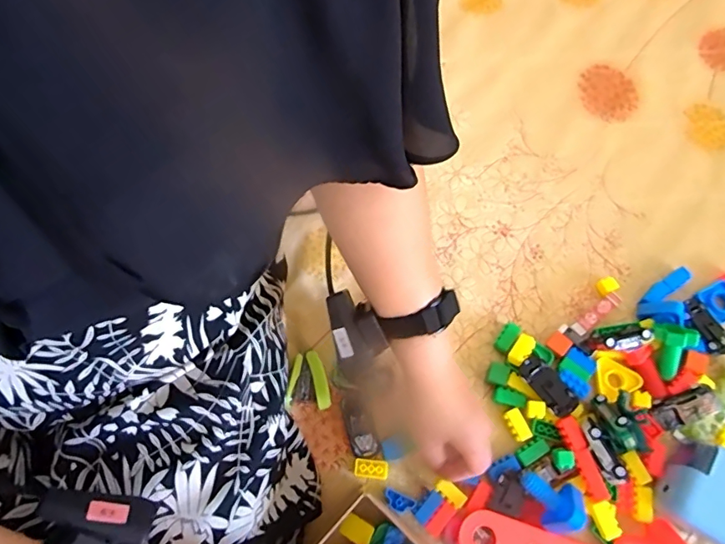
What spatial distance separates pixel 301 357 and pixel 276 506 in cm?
14.5

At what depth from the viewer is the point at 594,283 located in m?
0.58

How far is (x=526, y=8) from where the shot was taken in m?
0.70

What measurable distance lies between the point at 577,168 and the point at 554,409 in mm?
306

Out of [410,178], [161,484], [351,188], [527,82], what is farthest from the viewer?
[527,82]

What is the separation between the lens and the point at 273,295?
1.523 feet

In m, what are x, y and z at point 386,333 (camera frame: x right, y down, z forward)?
(0.019, 0.049, 0.392)

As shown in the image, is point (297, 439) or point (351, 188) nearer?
point (351, 188)

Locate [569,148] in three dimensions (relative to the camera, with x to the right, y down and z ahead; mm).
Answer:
(265, -159, 629)

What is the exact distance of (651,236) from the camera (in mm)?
598

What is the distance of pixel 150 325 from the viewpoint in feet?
1.13

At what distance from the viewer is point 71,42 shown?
14.1 cm

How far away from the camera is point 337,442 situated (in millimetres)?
511

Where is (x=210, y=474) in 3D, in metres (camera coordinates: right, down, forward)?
(-0.122, 0.162, 0.393)

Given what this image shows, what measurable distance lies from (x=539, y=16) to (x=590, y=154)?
22.9 cm

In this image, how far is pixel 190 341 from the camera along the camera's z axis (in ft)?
1.25

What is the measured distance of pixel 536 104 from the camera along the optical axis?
0.65 m

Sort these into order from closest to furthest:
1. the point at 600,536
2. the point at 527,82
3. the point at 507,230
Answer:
the point at 600,536 → the point at 507,230 → the point at 527,82

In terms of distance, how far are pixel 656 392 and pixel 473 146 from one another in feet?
1.15

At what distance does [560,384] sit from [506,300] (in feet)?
0.37

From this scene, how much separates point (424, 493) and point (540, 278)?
276 mm

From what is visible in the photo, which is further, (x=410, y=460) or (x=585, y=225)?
(x=585, y=225)

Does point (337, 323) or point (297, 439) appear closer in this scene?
point (337, 323)
